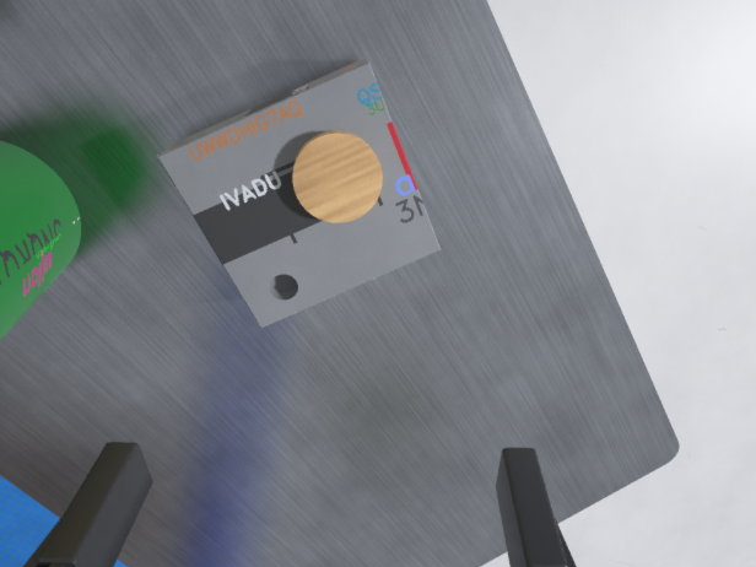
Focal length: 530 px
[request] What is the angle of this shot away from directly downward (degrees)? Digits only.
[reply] 25
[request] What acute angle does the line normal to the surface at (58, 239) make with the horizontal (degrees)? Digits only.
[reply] 3
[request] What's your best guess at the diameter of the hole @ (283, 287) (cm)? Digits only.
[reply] 1.1
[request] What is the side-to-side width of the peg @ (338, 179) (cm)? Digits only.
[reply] 3.2
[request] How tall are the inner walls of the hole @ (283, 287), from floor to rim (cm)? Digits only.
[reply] 0.9
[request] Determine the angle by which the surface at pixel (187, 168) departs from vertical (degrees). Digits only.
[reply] 90
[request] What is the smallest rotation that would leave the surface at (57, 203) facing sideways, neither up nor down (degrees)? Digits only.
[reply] 3
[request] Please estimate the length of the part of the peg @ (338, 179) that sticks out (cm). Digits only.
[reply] 0.6
